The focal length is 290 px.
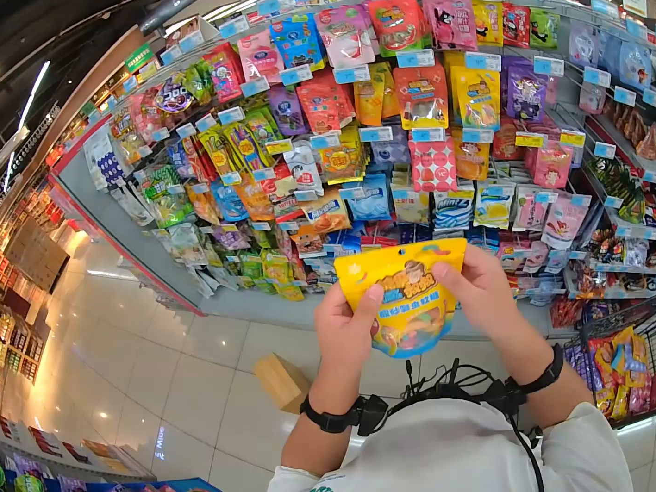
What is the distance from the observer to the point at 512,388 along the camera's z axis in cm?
27.5

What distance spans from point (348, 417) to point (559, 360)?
0.960 feet

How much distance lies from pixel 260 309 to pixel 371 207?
1.07 metres

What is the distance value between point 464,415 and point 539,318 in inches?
47.89

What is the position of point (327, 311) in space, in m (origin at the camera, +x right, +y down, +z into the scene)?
(-0.001, 0.071, 0.305)

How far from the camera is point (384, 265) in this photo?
0.920 ft

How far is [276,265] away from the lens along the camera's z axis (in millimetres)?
1463

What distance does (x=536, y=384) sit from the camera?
10.05 inches

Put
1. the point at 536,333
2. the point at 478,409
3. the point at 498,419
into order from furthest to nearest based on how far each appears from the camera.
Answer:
the point at 478,409 → the point at 498,419 → the point at 536,333

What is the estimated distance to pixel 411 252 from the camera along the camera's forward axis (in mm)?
275

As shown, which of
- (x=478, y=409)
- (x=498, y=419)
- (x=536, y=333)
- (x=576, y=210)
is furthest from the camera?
(x=576, y=210)

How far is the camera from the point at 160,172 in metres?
1.05

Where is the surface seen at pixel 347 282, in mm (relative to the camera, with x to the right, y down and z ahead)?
(20, 37, 288)

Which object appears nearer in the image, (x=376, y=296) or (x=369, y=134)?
(x=376, y=296)

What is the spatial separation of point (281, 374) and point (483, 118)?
1299 millimetres

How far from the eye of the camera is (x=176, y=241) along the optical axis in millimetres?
1530

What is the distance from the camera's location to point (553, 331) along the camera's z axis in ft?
3.55

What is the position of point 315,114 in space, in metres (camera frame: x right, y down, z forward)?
(-0.038, -0.362, 0.727)

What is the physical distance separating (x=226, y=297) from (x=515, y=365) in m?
1.88

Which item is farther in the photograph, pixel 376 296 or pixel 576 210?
pixel 576 210

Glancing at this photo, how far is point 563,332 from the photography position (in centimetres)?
106.5

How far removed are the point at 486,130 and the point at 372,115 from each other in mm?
316
